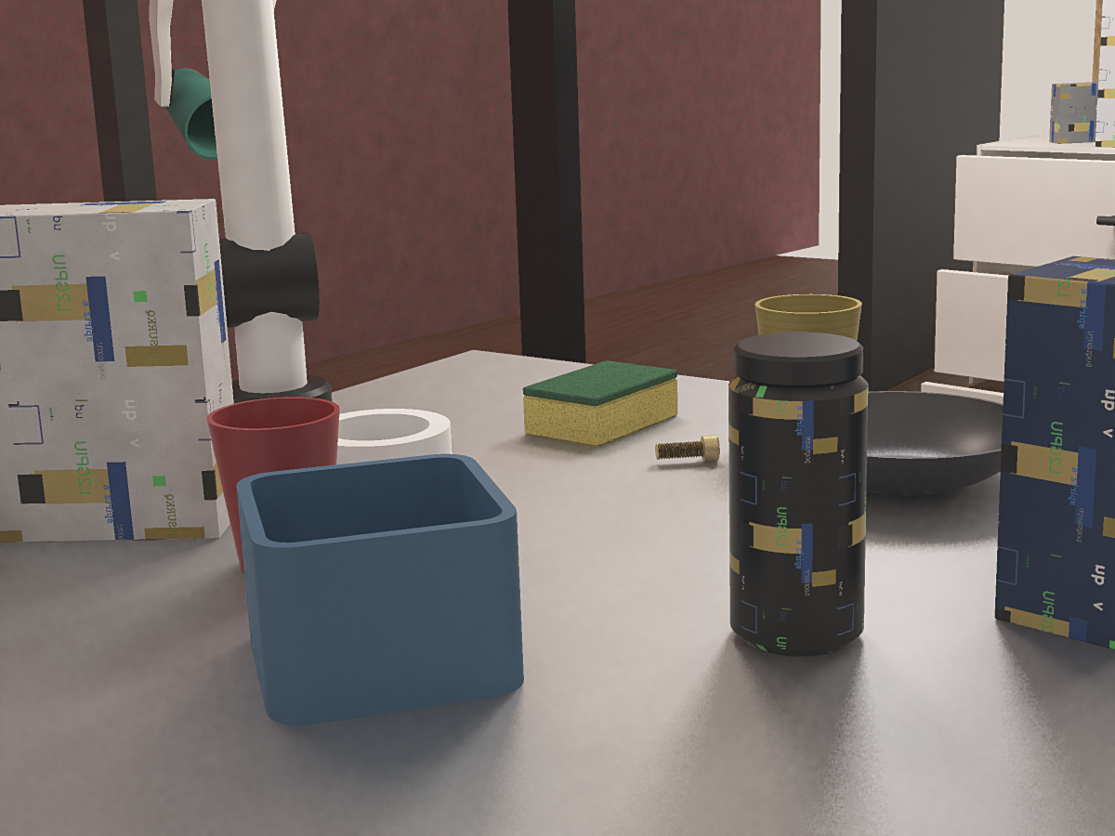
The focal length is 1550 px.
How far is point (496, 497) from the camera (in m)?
0.743
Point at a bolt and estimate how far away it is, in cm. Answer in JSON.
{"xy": [690, 450], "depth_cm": 108.6}
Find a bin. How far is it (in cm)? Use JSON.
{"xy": [380, 588], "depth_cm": 69.7}
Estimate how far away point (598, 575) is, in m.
0.878
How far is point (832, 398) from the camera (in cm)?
72.2
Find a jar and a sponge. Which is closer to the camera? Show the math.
Jar: pixel (797, 492), depth ≈ 73.2 cm
Sponge: pixel (600, 402), depth ≈ 113.2 cm
Depths: 73.2 < 113.2
Closer to the camera: jar
